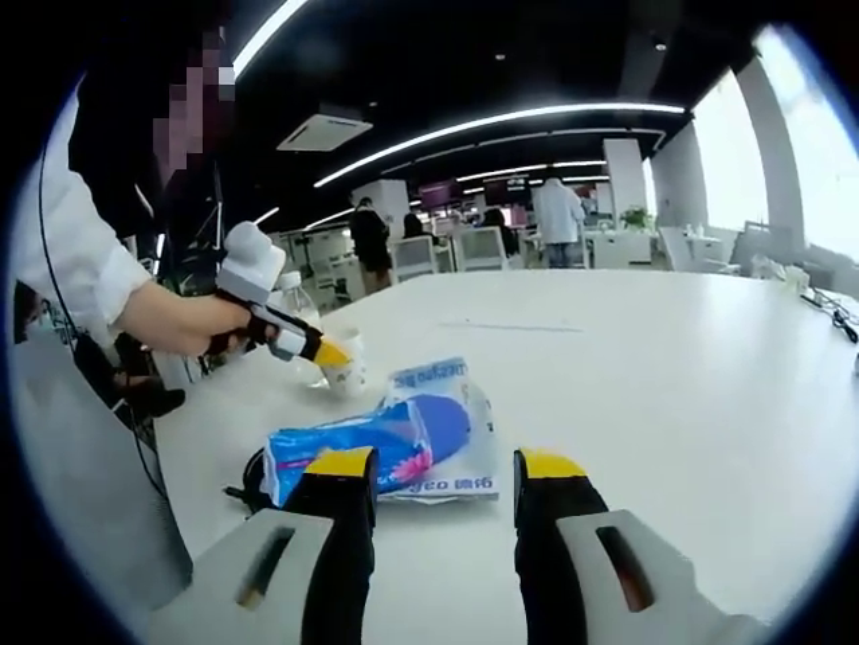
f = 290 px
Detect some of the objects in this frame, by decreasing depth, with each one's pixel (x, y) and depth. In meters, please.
white office chair: [412, 257]; 2.930 m
white office chair: [475, 249]; 2.623 m
green potted plant: [638, 218]; 2.521 m
clear plastic bottle: [293, 300]; 0.371 m
white paper cup: [350, 379]; 0.346 m
blue plastic package: [410, 436]; 0.231 m
white printed plastic bag: [470, 472]; 0.214 m

